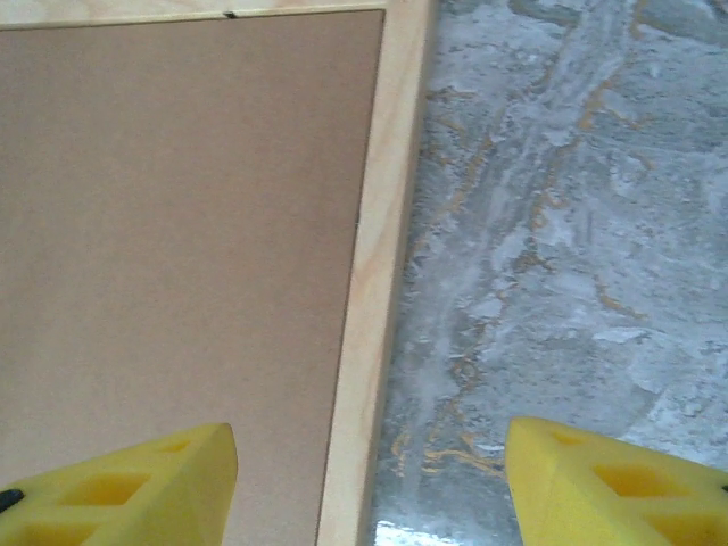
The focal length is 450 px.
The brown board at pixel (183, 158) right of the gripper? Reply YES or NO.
NO

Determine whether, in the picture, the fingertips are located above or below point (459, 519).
above

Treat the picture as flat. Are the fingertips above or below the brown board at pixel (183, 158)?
below

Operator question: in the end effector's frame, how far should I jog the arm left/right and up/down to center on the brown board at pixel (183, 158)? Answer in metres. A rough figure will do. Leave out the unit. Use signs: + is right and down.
(-0.08, -0.03)

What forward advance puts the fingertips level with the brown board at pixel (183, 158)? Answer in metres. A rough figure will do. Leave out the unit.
0.13

